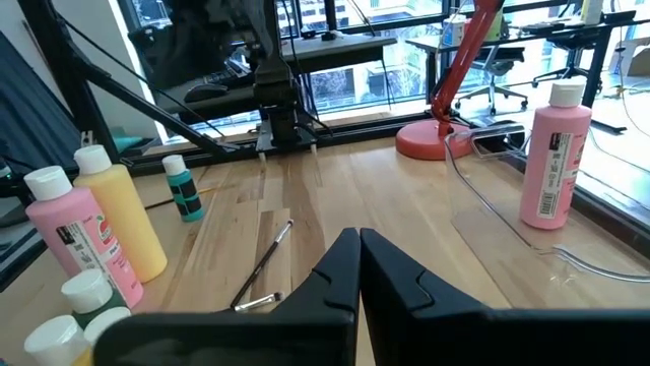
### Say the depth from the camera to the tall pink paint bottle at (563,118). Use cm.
32.3 centimeters

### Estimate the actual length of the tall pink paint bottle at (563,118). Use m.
0.167 meters

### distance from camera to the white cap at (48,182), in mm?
283 millimeters

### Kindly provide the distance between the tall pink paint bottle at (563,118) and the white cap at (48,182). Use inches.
18.9 inches

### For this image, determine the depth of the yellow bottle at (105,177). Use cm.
33.4 centimeters

